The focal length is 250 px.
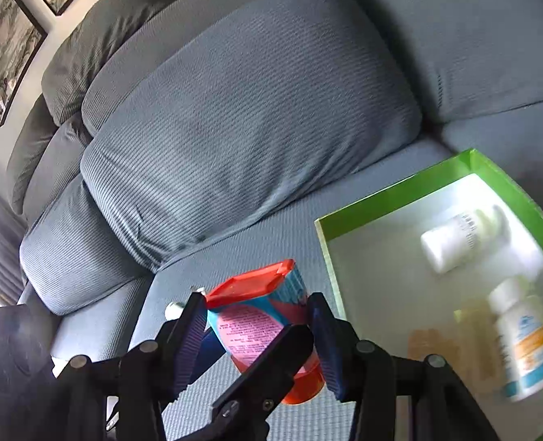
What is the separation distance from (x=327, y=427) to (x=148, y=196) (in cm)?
46.7

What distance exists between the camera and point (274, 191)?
407 millimetres

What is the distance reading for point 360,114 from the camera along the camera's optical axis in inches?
13.03

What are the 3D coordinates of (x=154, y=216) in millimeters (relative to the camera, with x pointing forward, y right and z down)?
(460, -234, -10)

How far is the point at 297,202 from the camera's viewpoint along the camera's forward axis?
1.403ft

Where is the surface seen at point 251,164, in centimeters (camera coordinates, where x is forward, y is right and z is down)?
(37.8, -3.0, -8.6)

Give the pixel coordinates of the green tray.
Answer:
(530, 210)

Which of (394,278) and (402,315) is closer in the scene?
(402,315)

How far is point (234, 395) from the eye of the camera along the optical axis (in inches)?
2.65

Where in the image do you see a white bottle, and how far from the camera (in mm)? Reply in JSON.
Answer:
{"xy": [457, 238], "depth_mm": 177}

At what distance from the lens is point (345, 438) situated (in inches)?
5.61

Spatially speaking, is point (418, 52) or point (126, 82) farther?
point (126, 82)

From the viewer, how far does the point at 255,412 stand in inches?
2.50

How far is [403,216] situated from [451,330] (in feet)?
0.43

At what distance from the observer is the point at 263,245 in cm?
39.8

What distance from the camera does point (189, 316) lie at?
0.295ft

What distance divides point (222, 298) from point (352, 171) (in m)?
0.34

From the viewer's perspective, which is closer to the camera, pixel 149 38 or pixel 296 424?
pixel 296 424

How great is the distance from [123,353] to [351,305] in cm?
47.7
